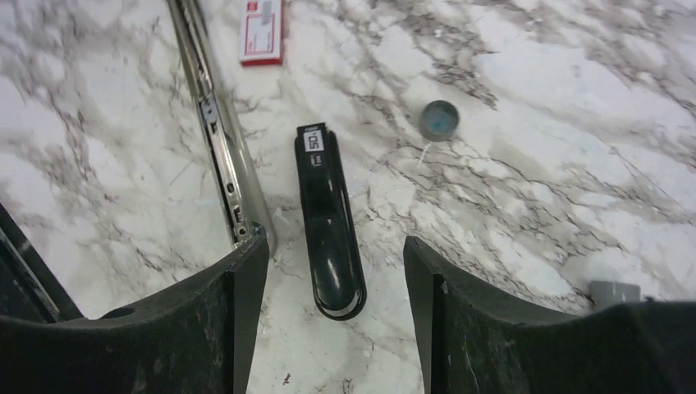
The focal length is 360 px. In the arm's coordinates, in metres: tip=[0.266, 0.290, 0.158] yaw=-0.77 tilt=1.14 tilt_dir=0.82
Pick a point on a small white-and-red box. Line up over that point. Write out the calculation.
Small white-and-red box: at (264, 25)
Spot straight below the gripper: (350, 264)
Gap right in the picture ≈ -0.080 m
Gap up in the picture ≈ 0.226 m
Picture right, in the arm's axes = (cos(yaw), sin(yaw)) = (cos(-0.77), sin(-0.77)) = (0.718, -0.696)
Picture up, in the arm's axes = (-sin(yaw), cos(yaw)) = (0.696, 0.718)
Move = gap right × picture right + gap up × picture up = -0.080 × (0.718, -0.696) + 0.226 × (0.696, 0.718) = (0.100, 0.218) m
Target = tip + move = (0.266, 0.290) + (0.100, 0.218) = (0.366, 0.508) m
Distance to move = √(0.100² + 0.218²) = 0.240 m
Lined up to begin with (within 0.02 m)? 0.240 ≥ 0.02, so no
